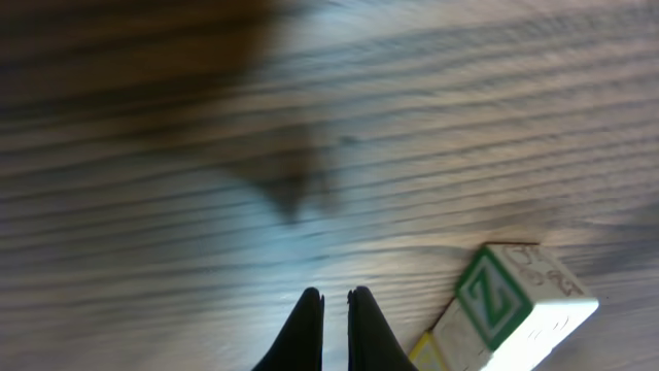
Operator: What's the depth of the point at 245,241 in this frame?
Robot: 11 cm
Operator: please estimate depth for the point at 257,180
Robot: 9 cm
Operator: what's the real distance the point at 78,126 to the point at 188,91
Robot: 3 cm
Operator: Work out how far the point at 517,150 is from the camera's viewpoint.
Robot: 11 cm
Operator: From the viewpoint of this shot, is the point at 78,126 under 4 cm away?
Robot: nope
